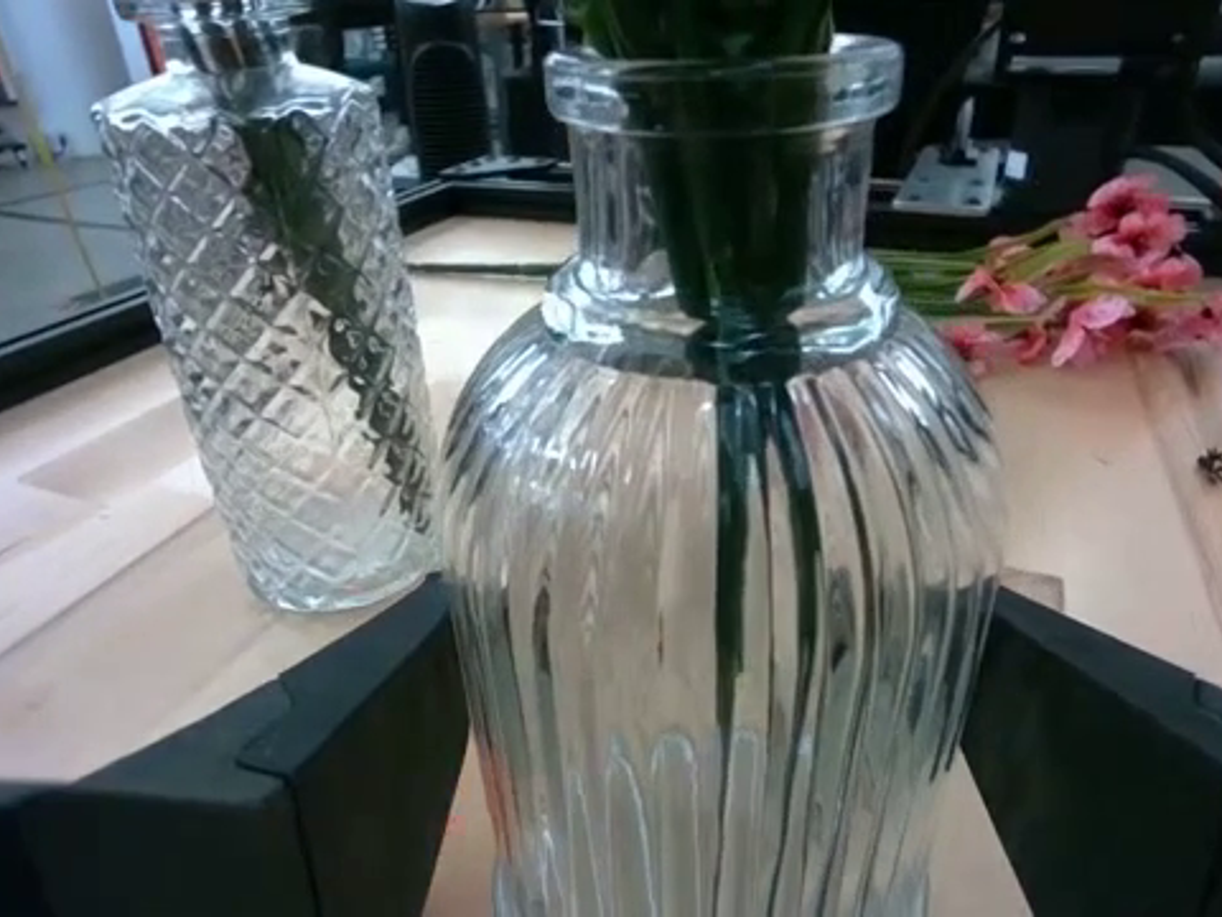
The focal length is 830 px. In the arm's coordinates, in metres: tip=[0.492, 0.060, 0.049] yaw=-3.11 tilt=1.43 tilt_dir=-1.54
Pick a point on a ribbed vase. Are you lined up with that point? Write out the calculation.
Ribbed vase: at (721, 587)
Spot straight below the gripper: (697, 883)
Offset right in the image ≈ -0.003 m
Offset up in the image ≈ -0.027 m (measured in the arm's xy plane; from this camera angle, the point appears above the landing spot)
Image right, in the arm's axes = (cos(yaw), sin(yaw)) = (cos(-3.11), sin(-3.11)) = (-1.000, -0.032)
Image up, in the arm's axes = (-sin(yaw), cos(yaw)) = (0.032, -1.000)
Move = offset right * image right + offset up * image up = -0.003 * (-1.000, -0.032) + (-0.027) * (0.032, -1.000) = (0.002, 0.027) m
New position = tip + move = (0.492, 0.060) + (0.002, 0.027) = (0.494, 0.087) m
Length of the move = sqrt(0.002^2 + 0.027^2) = 0.027 m
Lined up (within 0.02 m)? 0.027 >= 0.02, so no
